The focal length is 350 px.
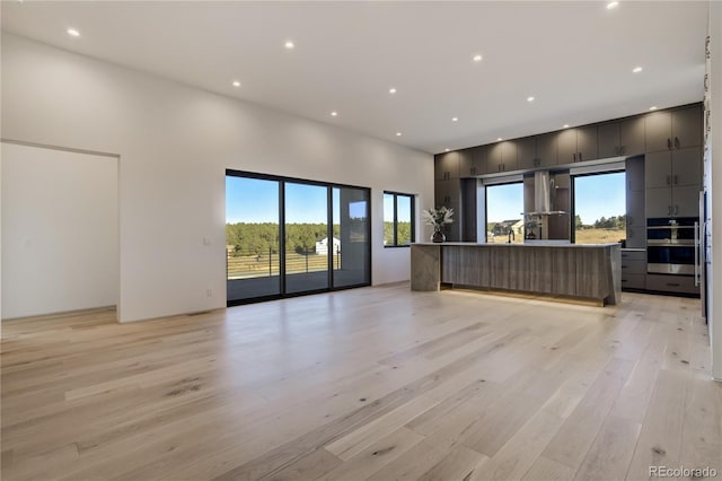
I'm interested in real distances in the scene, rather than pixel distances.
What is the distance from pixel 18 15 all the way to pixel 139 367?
3699 millimetres

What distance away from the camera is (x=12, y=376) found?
278cm

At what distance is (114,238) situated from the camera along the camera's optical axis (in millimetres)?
5863

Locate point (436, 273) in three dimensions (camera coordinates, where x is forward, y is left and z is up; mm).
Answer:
(6914, -1485, -659)

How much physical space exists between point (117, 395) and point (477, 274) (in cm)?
557

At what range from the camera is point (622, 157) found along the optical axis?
666 cm

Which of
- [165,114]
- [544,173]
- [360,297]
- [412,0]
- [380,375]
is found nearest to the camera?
[380,375]

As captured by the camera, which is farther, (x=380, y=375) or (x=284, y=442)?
(x=380, y=375)

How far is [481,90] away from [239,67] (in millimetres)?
3522

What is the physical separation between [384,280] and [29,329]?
19.6 ft

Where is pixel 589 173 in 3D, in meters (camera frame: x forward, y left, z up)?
(7.50, -4.91, 1.44)

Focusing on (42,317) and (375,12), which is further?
(42,317)

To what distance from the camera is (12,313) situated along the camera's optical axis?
4820mm

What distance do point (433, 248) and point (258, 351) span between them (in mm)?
4502

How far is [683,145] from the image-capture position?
5.97 metres

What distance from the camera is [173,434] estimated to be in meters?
1.91

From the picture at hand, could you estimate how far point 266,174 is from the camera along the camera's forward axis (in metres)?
6.02

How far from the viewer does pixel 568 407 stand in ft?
7.09

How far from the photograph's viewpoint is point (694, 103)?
5.88 meters

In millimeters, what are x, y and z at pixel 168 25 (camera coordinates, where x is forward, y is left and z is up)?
(3648, 2010, 2245)

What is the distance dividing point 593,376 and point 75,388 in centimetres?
383

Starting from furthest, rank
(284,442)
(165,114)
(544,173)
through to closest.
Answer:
(544,173), (165,114), (284,442)

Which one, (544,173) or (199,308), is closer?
(199,308)
